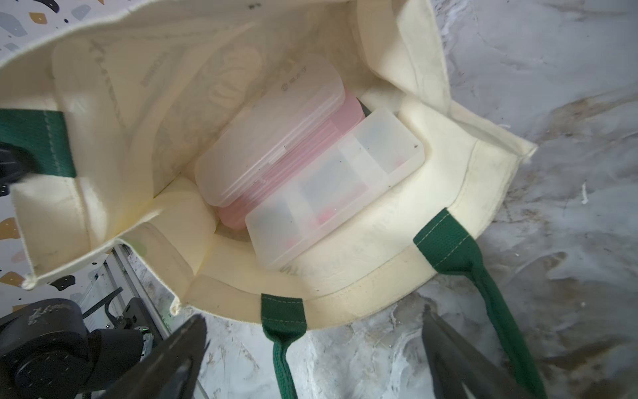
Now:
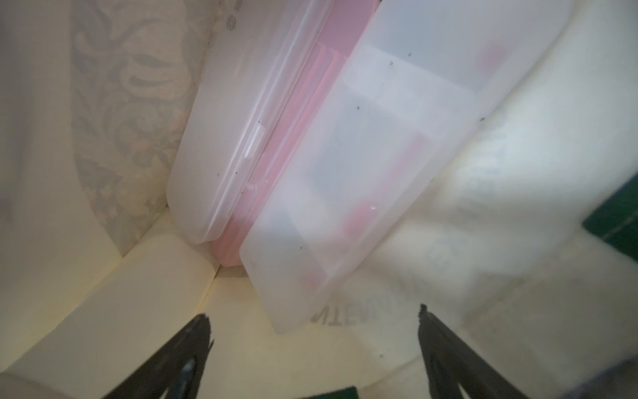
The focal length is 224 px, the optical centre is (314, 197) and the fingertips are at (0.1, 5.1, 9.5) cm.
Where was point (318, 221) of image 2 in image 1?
[304, 210]
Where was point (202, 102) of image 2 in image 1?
[247, 118]
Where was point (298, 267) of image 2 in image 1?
[285, 234]
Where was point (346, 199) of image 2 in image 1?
[323, 204]
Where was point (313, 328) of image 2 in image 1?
[280, 274]
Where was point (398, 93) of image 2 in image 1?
[359, 162]
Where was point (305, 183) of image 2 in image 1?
[302, 189]
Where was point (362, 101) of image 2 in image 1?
[343, 159]
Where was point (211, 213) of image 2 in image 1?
[232, 188]
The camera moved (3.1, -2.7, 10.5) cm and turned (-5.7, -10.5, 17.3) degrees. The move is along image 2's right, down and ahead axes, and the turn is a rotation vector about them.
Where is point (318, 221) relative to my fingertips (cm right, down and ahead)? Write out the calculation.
Match in image 1: (304, 210)
Lens distortion: small
Corrected for the turn = (304, 210) rotated by (5.7, 10.5, -17.3) degrees = (346, 184)
Shift in y = 184 - 221 = -37 px
Pixels from centre = 184 - 197 = -13 px
Depth = (focal length * move down - pixels from centre * move ahead) / shift = (224 * (-2.7) - (-13) * 10.5) / (-37) = (-604.8 - (-136.5)) / (-37) = -468.3 / (-37) = 12.7 cm
Right of the camera = (x - centre x) * depth / focal length = (318 - 314) * 12.7 / 224 = 0.2 cm
Down from the camera = (y - centre y) * depth / focal length = (221 - 197) * 12.7 / 224 = 1.4 cm
Offset = (right, down, depth) - fingertips = (0.2, 1.4, 12.7) - (0.1, 5.1, 9.5) = (0.1, -3.7, 3.2) cm
Is that point where the fingertips would close? no
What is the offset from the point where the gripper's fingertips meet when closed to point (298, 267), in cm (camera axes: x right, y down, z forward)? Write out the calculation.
Match in image 1: (285, 234)
Lens distortion: small
Corrected for the turn = (285, 234) rotated by (5.7, 10.5, -17.3) degrees = (335, 212)
Shift in y = 212 - 267 = -55 px
Pixels from centre = 212 - 197 = 15 px
Depth = (focal length * move down - pixels from centre * move ahead) / shift = (224 * (-2.7) - 15 * 10.5) / (-55) = (-604.8 - 157.5) / (-55) = -762.3 / (-55) = 13.9 cm
Right of the camera ≈ -0.9 cm
Down from the camera ≈ 4.1 cm
Offset = (right, down, depth) - fingertips = (-0.9, 4.1, 13.9) - (0.1, 5.1, 9.5) = (-1.0, -1.0, 4.4) cm
Is that point where the fingertips would close? no
